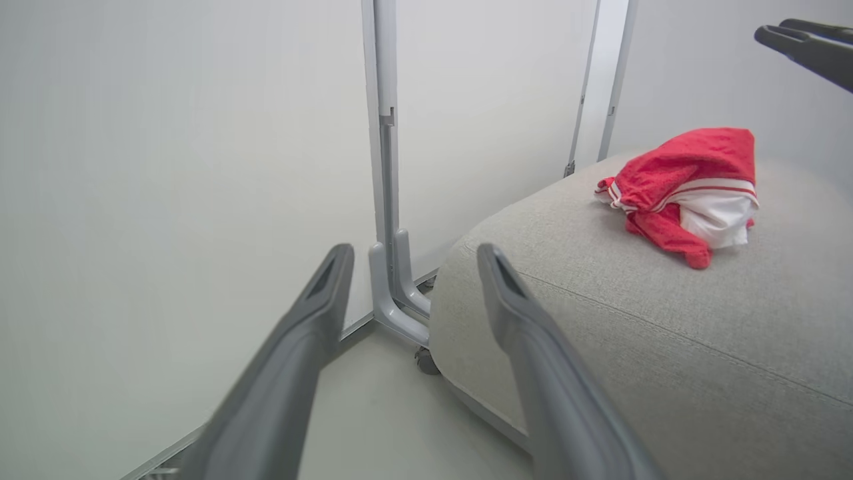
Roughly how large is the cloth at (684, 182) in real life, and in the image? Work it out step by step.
Actual size: about 13.5 cm
Endpoints: (661, 145), (724, 247)
Size in pixels = sqrt((724 - 661)^2 + (247 - 145)^2) = 120 px
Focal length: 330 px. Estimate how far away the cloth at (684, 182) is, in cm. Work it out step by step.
Distance from the camera = focal length * actual size / size in pixels = 330 * 13.5 / 120 = 37.1 cm
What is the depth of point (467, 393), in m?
0.49
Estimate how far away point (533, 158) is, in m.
1.16
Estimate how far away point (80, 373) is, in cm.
35.3
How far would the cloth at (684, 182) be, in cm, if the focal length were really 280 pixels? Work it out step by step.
Distance from the camera = focal length * actual size / size in pixels = 280 * 13.5 / 120 = 31.5 cm
